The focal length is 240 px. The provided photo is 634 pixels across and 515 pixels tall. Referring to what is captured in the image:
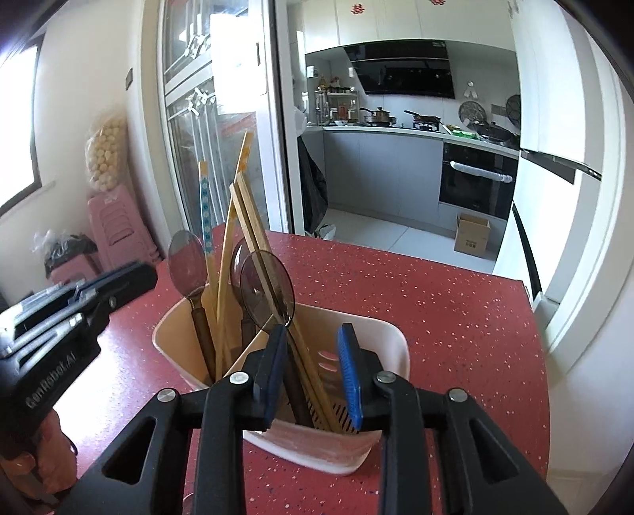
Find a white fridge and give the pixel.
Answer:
(562, 158)

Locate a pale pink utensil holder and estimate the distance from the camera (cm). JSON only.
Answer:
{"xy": [380, 340], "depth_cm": 13.9}

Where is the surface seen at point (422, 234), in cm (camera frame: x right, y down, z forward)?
(87.0, -28.3, 174.2)

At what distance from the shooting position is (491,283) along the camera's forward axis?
35.3 cm

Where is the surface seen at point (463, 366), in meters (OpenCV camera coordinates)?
(0.183, 0.114, 0.234)

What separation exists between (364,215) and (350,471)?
2082 millimetres

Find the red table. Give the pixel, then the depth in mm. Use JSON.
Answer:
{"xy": [436, 300], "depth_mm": 336}

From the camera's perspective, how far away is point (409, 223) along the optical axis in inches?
72.43

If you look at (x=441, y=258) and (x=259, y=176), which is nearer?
(x=259, y=176)

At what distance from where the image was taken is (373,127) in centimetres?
161.0

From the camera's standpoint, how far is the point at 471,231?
136.6cm

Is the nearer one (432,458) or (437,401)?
(437,401)

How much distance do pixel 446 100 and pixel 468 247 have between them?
131.1 centimetres

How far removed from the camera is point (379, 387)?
74 millimetres

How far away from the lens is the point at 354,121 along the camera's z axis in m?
2.018

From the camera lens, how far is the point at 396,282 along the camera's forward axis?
1.261 ft

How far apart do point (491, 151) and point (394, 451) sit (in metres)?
1.815

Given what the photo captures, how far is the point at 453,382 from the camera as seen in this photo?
8.61 inches

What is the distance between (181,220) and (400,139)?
155.6cm

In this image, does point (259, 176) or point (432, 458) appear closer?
point (432, 458)
